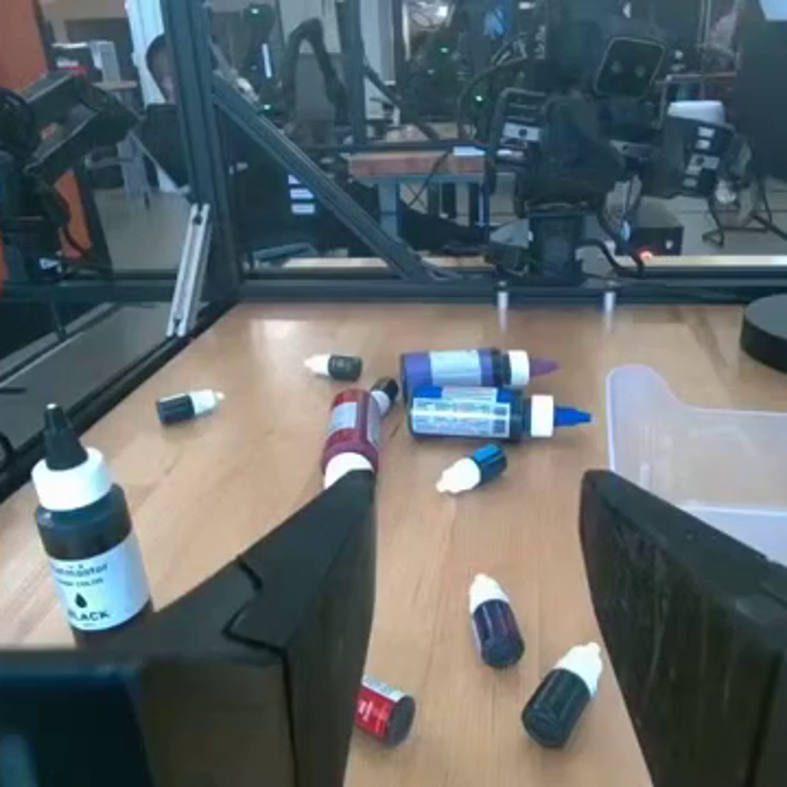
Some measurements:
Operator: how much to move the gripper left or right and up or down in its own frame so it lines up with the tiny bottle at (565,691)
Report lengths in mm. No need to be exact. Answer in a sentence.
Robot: It's 44 mm to the right and 144 mm down in the gripper's frame.
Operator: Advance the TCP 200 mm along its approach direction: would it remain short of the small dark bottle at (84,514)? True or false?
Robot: false
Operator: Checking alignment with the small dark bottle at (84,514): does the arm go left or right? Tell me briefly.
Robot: I'd say left.
